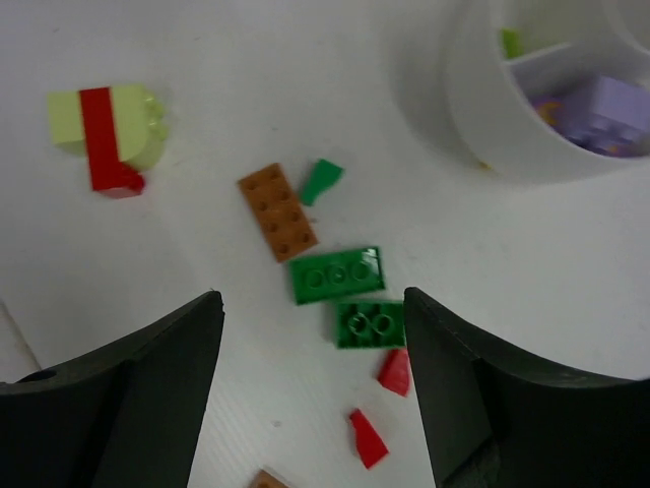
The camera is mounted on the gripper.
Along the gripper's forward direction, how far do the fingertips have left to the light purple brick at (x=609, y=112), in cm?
8.9 centimetres.
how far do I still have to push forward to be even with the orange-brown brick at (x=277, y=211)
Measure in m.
0.113 metres.
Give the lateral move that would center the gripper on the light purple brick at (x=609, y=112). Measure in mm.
141 millimetres right.
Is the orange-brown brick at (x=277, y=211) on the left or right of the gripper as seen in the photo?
Left.
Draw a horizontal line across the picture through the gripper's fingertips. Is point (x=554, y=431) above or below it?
Below.
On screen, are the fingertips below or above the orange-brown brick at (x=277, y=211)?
Below.
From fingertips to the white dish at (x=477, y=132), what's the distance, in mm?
171 millimetres.
